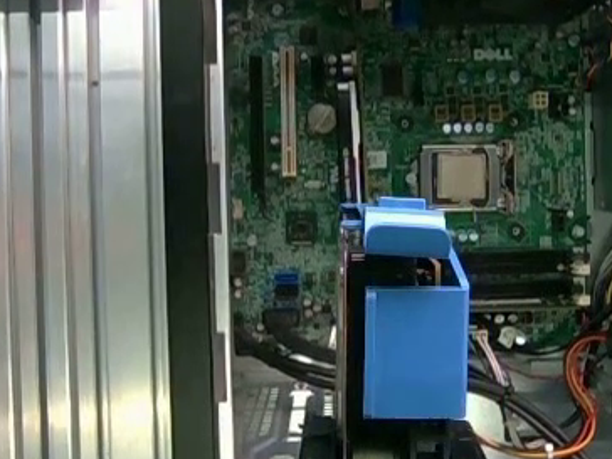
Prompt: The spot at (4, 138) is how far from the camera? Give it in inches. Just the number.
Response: 18.6

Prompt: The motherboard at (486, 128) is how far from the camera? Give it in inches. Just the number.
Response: 17.1

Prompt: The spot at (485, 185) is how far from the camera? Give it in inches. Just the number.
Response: 17.3

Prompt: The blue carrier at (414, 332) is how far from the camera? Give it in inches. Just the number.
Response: 5.0

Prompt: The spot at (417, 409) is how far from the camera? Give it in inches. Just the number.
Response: 5.1

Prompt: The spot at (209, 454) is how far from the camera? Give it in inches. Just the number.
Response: 12.0

